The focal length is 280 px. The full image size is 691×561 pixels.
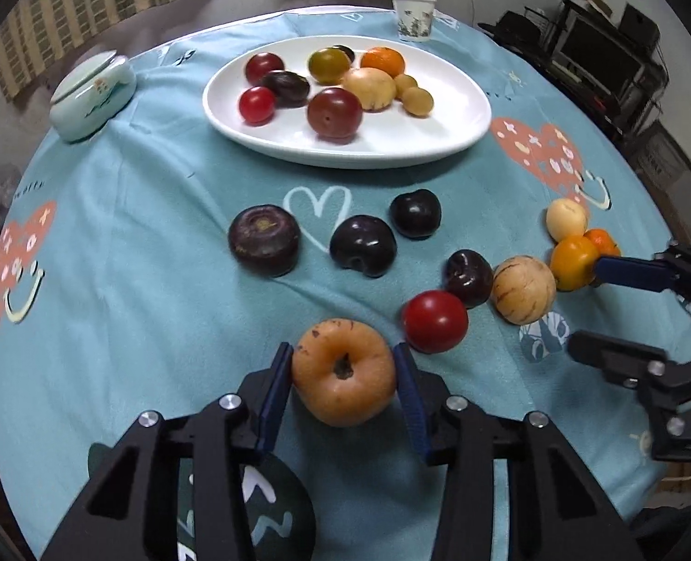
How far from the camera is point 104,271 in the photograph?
14.2 centimetres

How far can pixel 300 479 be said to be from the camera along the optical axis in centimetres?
11.0

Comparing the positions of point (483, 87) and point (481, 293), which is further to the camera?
point (483, 87)

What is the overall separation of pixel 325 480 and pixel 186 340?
101 mm

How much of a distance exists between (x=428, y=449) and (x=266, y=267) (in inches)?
4.41

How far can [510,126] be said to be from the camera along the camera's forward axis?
9.18 inches

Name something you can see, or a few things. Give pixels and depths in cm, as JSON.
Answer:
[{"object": "glossy white ceramic plate", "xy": [453, 123], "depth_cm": 20.9}, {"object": "tan-orange fruit", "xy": [344, 372], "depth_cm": 10.9}, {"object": "plums", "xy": [363, 245], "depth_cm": 14.1}, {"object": "counter", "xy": [135, 242], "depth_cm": 15.3}, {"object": "yellow-orange fruit", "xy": [572, 261], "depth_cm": 14.4}]

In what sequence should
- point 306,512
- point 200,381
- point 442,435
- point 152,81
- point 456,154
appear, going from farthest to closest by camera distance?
point 152,81 → point 456,154 → point 200,381 → point 306,512 → point 442,435

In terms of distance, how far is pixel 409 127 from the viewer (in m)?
0.204

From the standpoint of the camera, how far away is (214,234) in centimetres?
16.0

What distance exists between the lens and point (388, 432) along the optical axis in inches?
4.79

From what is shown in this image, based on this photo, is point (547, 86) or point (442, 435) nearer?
point (442, 435)

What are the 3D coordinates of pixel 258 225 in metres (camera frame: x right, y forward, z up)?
(-0.046, 0.144, 0.029)

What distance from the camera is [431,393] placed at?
0.279ft

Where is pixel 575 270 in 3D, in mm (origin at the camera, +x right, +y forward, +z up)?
(153, 143, 6)

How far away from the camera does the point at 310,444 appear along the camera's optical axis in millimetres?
117

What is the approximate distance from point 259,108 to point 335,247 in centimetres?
13.6

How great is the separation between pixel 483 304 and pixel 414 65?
0.274 metres
